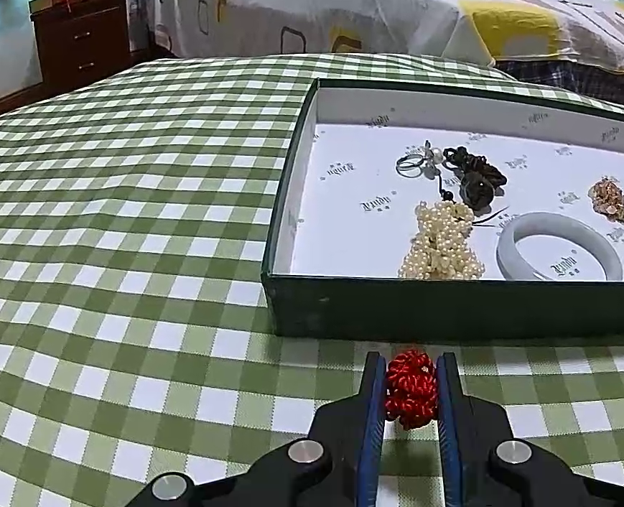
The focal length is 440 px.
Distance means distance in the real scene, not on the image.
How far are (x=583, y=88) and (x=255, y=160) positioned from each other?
73.5cm

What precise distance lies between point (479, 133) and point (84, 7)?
1974 millimetres

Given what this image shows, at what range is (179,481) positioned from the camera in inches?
2.86

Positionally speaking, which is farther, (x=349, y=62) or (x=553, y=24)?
(x=553, y=24)

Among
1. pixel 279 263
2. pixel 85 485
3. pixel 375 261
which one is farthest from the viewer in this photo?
pixel 375 261

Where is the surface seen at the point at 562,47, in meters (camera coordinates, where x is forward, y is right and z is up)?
(0.577, 0.388, 0.344)

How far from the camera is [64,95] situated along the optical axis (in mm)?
429

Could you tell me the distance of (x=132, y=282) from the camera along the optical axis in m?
0.21

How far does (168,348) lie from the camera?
176 millimetres

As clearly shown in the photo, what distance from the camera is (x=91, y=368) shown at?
16.7 cm

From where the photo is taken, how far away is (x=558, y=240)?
219 millimetres

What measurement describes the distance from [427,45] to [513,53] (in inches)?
5.34

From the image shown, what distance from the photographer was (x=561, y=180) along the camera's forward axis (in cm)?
26.9

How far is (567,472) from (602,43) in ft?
2.94

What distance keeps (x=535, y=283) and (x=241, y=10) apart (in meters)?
1.05

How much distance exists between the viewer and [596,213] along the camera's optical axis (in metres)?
0.24

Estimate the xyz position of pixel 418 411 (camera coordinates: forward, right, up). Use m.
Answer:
(0.114, 0.028, -0.044)

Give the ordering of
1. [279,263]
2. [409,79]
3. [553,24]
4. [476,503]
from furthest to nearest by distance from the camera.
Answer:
[553,24], [409,79], [279,263], [476,503]

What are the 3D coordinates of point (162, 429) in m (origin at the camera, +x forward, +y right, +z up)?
(0.148, -0.058, -0.063)

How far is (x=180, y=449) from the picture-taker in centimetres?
14.2

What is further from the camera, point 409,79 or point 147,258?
point 409,79

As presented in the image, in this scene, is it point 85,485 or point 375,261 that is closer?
point 85,485

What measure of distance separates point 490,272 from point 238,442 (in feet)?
0.46
